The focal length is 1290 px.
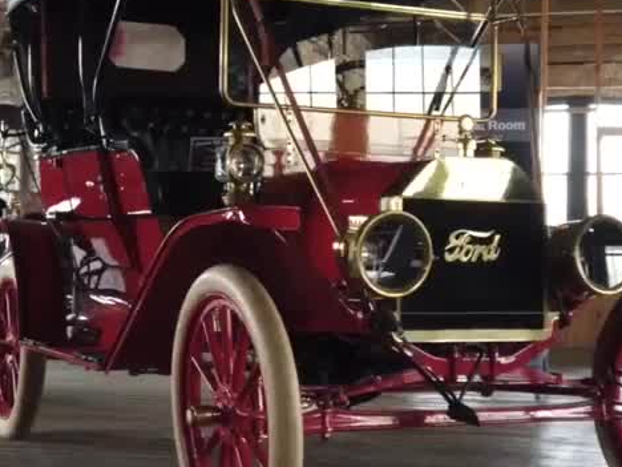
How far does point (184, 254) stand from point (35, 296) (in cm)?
124

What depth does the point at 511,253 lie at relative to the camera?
10.9ft

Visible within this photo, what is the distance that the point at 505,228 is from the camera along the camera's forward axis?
10.9 ft

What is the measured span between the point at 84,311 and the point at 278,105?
5.33ft

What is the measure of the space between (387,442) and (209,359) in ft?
6.37

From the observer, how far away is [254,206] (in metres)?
3.26

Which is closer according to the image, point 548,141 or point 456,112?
point 456,112

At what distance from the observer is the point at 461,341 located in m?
3.23

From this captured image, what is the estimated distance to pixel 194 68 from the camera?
479 cm

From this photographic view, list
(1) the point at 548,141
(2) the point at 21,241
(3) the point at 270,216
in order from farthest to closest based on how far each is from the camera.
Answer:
(1) the point at 548,141 > (2) the point at 21,241 > (3) the point at 270,216

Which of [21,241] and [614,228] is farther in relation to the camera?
[21,241]

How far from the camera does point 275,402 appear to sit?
291 centimetres

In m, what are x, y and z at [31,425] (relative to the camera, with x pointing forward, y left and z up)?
(5.22, 1.13, -0.77)

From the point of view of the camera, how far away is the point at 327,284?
3.22m

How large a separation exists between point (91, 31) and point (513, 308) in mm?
2169

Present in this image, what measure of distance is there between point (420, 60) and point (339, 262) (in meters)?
0.99

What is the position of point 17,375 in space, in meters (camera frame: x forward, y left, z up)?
(5.11, 1.16, -0.56)

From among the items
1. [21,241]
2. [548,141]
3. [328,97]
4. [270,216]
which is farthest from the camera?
[548,141]

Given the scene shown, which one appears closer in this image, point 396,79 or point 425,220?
point 425,220

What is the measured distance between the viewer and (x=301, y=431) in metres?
2.93

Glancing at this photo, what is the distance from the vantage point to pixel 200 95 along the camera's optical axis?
481 cm

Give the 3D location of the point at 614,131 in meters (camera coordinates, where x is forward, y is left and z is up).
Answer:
(11.70, -2.73, 0.92)

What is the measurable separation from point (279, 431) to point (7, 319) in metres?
2.68
